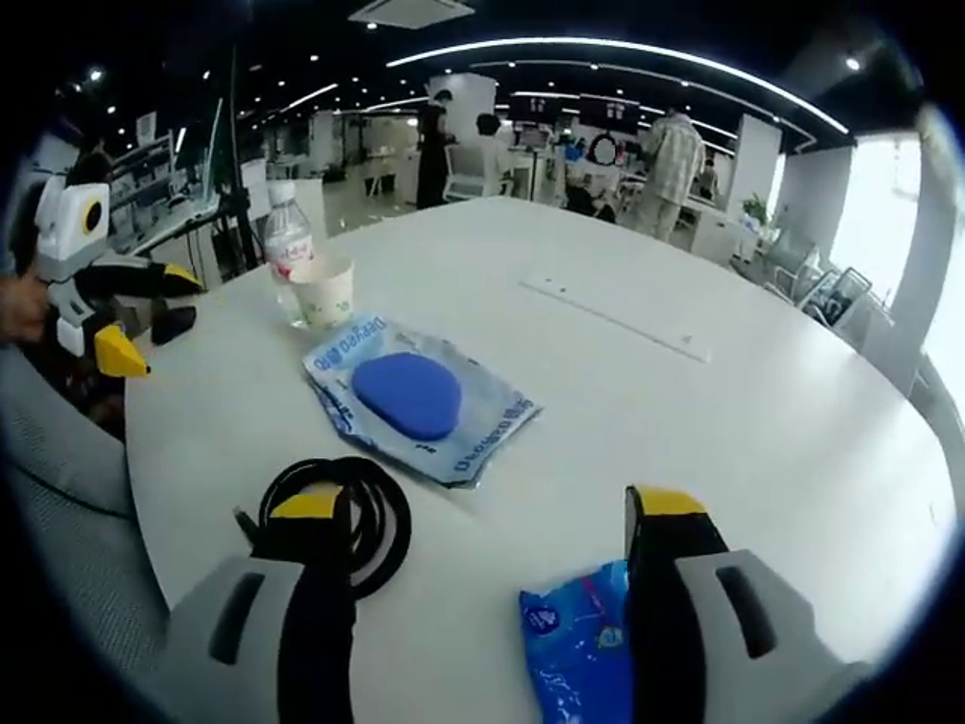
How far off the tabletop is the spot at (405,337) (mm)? 15 mm
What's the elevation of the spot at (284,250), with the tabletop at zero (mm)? 104 mm
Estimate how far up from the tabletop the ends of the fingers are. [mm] 87 mm
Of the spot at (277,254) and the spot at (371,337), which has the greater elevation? The spot at (277,254)
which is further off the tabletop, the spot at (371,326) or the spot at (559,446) The spot at (371,326)
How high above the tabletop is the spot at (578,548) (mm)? 0 mm
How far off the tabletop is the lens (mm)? 209 mm
